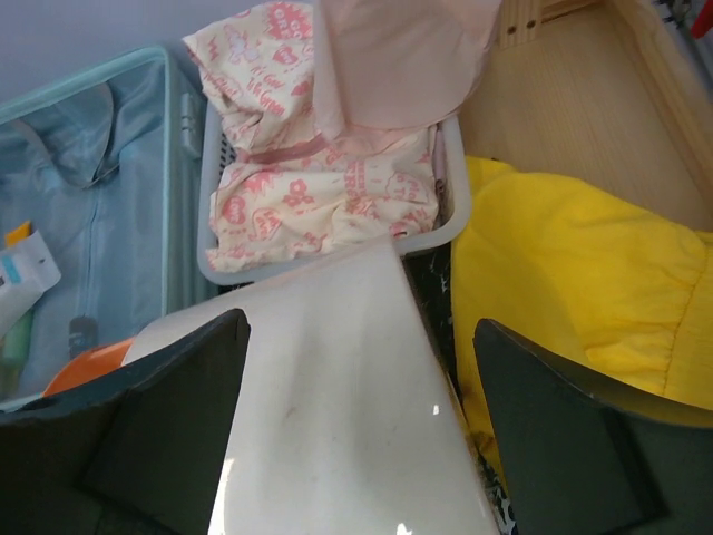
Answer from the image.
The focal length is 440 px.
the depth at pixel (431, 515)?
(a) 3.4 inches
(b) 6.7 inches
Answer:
(b)
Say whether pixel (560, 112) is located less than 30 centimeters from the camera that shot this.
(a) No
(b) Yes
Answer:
(a)
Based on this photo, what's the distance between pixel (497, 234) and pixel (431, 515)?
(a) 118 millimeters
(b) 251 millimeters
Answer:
(b)
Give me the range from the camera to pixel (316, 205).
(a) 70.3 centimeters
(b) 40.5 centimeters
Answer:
(b)
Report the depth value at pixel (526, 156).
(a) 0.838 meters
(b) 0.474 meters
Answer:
(b)
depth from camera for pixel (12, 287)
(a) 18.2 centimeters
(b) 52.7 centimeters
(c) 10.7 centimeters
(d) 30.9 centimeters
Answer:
(b)
